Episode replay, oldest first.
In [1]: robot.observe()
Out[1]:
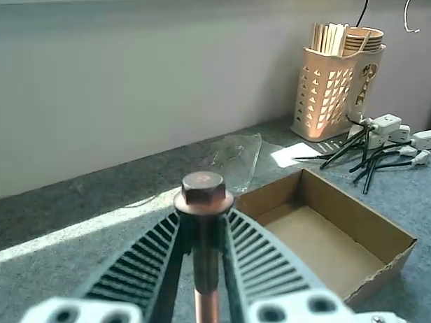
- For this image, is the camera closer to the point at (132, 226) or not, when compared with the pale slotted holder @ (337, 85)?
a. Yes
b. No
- a.
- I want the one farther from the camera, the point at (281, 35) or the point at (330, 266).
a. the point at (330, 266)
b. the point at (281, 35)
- b.
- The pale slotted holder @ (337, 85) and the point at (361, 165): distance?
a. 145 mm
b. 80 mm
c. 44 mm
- a.
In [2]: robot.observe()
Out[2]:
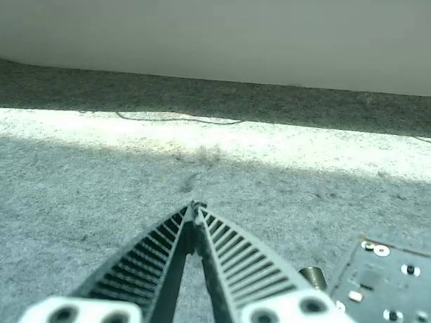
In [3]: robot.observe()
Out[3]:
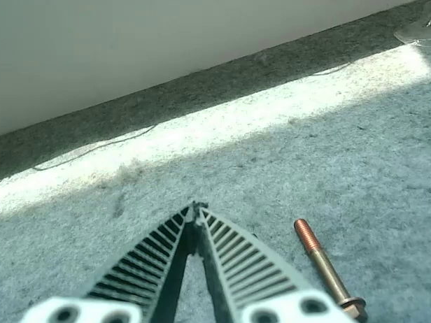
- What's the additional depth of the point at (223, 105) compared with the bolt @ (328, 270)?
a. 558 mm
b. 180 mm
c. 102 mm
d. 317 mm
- b.
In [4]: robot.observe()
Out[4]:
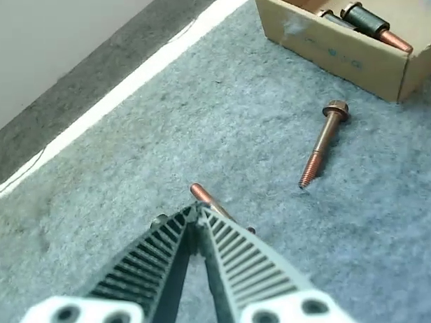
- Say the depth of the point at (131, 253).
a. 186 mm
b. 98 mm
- b.
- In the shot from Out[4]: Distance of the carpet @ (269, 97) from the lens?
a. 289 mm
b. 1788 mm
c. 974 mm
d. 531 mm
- a.
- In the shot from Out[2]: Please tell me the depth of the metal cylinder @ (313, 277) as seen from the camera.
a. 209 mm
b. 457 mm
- a.
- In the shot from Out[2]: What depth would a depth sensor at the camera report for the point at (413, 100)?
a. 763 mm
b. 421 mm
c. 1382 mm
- b.
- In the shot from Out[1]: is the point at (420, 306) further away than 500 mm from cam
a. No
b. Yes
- a.
